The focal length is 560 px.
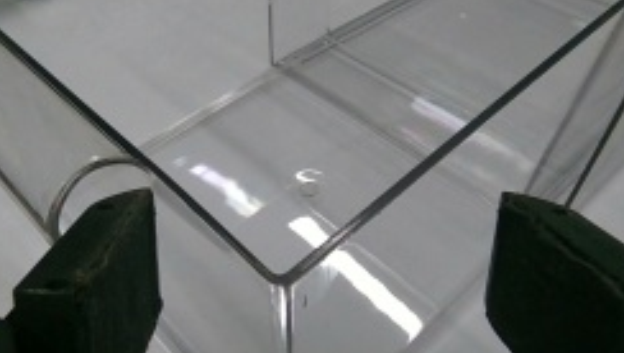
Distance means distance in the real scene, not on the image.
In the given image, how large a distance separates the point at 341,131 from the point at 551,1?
17.6 centimetres

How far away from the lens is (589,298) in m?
0.075

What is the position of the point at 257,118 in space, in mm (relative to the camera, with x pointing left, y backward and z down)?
(26, -258, -26)

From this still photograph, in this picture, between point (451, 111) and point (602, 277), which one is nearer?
point (602, 277)

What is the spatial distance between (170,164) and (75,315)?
0.582 ft

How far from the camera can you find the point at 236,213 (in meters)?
0.218

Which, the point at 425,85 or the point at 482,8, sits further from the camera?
the point at 482,8

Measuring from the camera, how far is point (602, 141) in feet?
0.586

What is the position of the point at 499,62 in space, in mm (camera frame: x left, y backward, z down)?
(-96, -295, -58)

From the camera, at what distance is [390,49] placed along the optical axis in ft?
0.977

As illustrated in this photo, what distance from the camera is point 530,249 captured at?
0.088 meters

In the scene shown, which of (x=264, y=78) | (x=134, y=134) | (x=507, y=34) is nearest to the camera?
(x=134, y=134)

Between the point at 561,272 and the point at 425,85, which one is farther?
the point at 425,85

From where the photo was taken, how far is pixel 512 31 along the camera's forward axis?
1.037 ft

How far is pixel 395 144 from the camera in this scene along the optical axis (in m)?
0.249

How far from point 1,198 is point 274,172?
0.370ft

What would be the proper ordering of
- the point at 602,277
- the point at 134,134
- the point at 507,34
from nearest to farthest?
the point at 602,277, the point at 134,134, the point at 507,34

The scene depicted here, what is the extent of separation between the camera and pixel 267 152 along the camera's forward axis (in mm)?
243

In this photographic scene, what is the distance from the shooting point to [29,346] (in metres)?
0.064

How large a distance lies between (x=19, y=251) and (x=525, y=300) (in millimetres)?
182

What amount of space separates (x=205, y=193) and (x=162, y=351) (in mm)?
71

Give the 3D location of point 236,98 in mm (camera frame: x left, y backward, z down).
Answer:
(37, -269, -37)

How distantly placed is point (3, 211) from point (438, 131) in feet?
0.616
